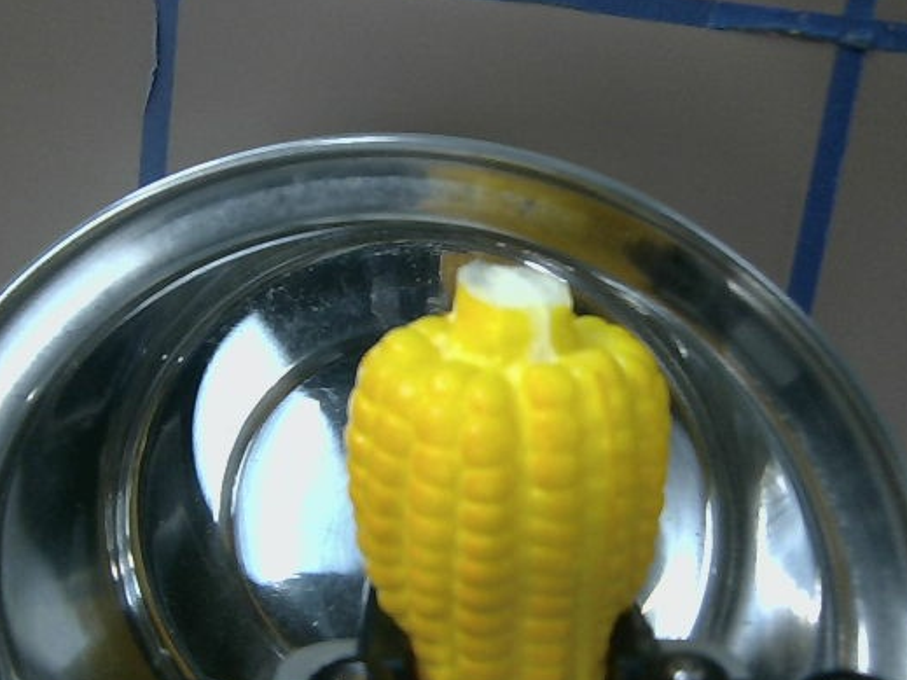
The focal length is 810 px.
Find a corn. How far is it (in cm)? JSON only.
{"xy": [509, 416], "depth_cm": 11.1}
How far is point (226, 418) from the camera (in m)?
0.26
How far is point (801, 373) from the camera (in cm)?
16.7
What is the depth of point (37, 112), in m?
0.29
